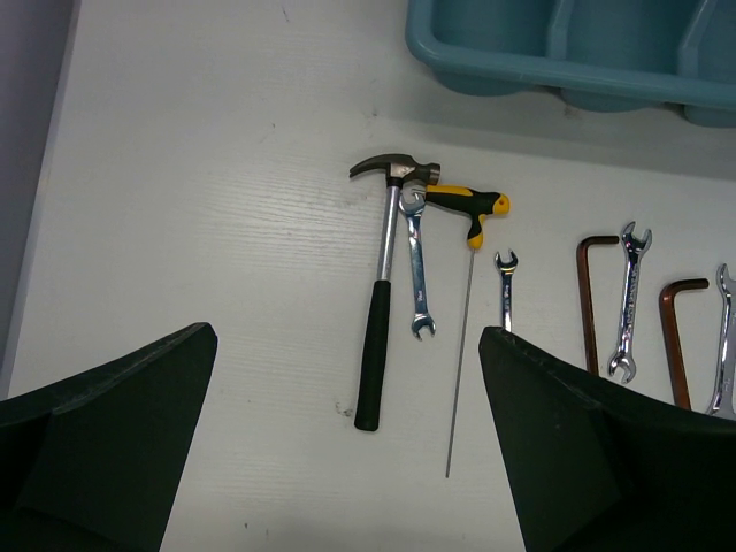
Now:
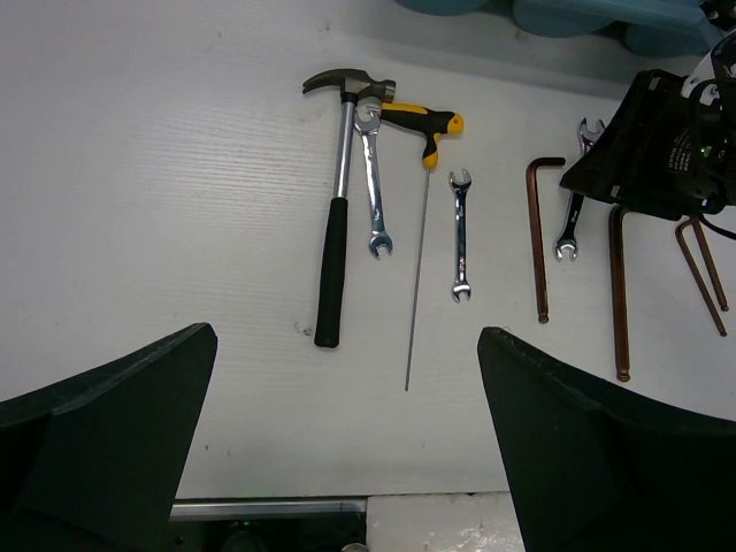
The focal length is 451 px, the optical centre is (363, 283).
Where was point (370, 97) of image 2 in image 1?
[415, 179]
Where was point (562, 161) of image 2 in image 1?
[616, 240]
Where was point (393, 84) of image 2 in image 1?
[438, 167]
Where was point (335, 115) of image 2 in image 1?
[380, 198]
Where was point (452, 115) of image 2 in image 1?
[498, 196]
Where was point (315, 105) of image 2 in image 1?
[361, 188]
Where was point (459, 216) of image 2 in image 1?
[504, 297]
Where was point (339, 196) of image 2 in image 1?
[383, 278]
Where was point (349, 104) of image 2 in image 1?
[393, 188]
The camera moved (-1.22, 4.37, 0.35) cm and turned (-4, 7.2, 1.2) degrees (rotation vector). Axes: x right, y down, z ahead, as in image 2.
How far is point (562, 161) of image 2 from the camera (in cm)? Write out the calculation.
Same point in image 1: (616, 240)
Lens distortion: small
With the camera's turn undone = (616, 240) rotated by (4, -7.2, -1.2) degrees = (547, 207)
Disparity in y = 207 − 161 = 46 px
Pixels from centre = 207 − 283 = -76 px
Depth = (focal length × move down − pixels from centre × move ahead) / disparity = (451 × 4.37 − (-76) × 0.35) / 46 = (1970.87 − (-26.6)) / 46 = 1997.47 / 46 = 43.4 cm
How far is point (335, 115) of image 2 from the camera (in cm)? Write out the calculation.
Same point in image 1: (380, 198)
Lens distortion: small
With the camera's turn undone = (380, 198) rotated by (4, -7.2, -1.2) degrees = (321, 165)
Disparity in y = 165 − 115 = 50 px
Pixels from centre = 165 − 283 = -118 px
Depth = (focal length × move down − pixels from centre × move ahead) / disparity = (451 × 4.37 − (-118) × 0.35) / 50 = (1970.87 − (-41.3)) / 50 = 2012.17 / 50 = 40.2 cm
